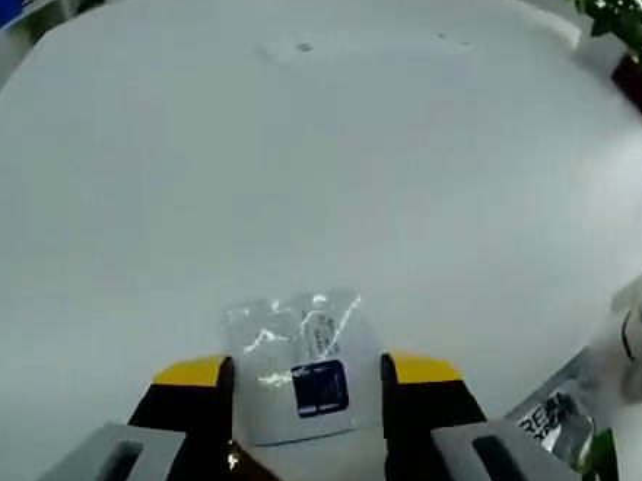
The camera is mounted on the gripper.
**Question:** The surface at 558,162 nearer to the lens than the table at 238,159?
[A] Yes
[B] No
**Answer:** B

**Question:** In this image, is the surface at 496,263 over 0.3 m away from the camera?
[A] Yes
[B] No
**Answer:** B

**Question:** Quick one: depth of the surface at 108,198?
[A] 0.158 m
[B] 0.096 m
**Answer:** A

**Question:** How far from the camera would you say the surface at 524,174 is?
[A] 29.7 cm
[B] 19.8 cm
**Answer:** B

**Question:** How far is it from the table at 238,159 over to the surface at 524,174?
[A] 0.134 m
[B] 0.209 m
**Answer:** B

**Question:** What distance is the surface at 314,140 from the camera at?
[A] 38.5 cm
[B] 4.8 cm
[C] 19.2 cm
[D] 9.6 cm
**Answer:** C

